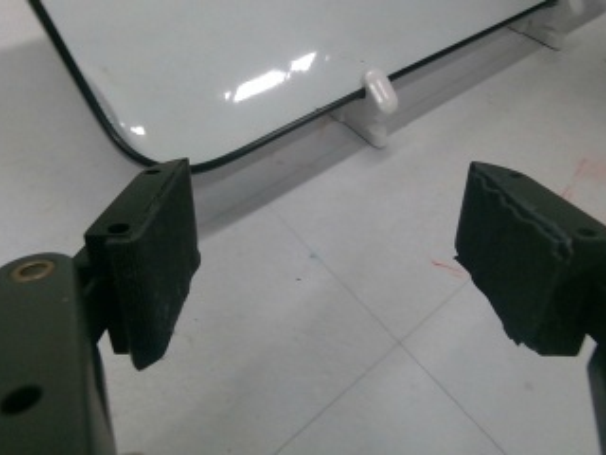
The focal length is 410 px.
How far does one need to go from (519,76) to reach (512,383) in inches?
7.91

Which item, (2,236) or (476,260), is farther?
(2,236)

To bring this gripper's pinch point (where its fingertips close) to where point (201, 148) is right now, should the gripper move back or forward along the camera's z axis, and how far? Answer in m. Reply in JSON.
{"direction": "forward", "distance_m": 0.055}

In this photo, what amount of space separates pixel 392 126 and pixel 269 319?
13.1cm

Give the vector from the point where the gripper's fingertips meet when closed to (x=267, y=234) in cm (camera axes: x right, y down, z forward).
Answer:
(-2.0, 0.7, 7.4)

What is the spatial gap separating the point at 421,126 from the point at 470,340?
0.404 ft

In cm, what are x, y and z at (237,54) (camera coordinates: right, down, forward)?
(-2.7, -7.2, 17.0)

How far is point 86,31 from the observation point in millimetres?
146

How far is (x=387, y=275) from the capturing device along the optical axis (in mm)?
172

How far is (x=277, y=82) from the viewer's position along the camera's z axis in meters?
0.177

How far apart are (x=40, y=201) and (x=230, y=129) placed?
0.318 ft

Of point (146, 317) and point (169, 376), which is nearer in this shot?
point (146, 317)

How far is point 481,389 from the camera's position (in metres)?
0.146

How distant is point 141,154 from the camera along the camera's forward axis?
0.153m

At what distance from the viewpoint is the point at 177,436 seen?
0.133 m

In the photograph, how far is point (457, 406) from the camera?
0.142m

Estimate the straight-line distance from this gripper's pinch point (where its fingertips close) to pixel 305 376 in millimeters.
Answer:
69

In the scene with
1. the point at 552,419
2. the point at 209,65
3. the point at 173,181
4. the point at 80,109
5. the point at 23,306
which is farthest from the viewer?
the point at 80,109

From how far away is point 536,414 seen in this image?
0.142 metres

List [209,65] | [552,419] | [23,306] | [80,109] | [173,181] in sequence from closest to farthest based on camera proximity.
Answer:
[23,306] → [173,181] → [552,419] → [209,65] → [80,109]

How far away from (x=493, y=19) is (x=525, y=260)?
0.208m

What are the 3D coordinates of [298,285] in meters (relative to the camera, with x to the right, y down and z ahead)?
(-0.002, 0.024, 0.168)

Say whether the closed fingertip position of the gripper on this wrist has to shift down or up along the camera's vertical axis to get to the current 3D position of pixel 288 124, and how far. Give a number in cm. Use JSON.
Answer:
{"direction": "up", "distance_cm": 4.0}

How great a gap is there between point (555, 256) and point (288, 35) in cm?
14.7

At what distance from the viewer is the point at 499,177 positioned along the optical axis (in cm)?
9.5

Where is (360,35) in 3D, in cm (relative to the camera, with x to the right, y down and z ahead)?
(2.8, -9.2, 19.6)
